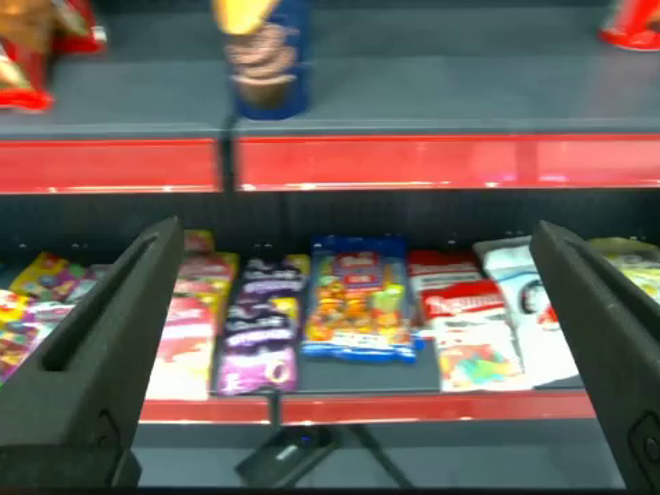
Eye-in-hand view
The surface at (58,268) is further than the surface at (293,167) by how much?
A) 250 millimeters
B) 1255 millimeters
C) 428 millimeters
D) 733 millimeters
C) 428 millimeters
Distance, the snack packets at pixel (360,297) to the surface at (58,268)?
A) 250 millimeters
B) 520 millimeters
B) 520 millimeters
I want to know how far the surface at (198,282) is from the camera.
A) 730 millimeters
B) 1132 millimeters
C) 471 millimeters
D) 1755 millimeters
A) 730 millimeters
How far does the snack packets at pixel (360,297) lie from the point of view of this shot?
A) 367 millimeters
B) 193 millimeters
C) 698 millimeters
C) 698 millimeters
Checking: how far is the surface at (168,88) from my camera right now?
A) 180 millimeters
B) 267 millimeters
C) 394 millimeters
D) 583 millimeters
C) 394 millimeters
How far off is the surface at (253,406) from whoever took this picture?
A) 358 millimeters
B) 623 millimeters
B) 623 millimeters
Estimate how far from the lens the surface at (585,165) is.
A) 343 millimeters
B) 606 millimeters
C) 1070 millimeters
A) 343 millimeters
Are the camera and the surface at (513,209) separated by more than 1000 millimeters?
A) Yes
B) No
B) No
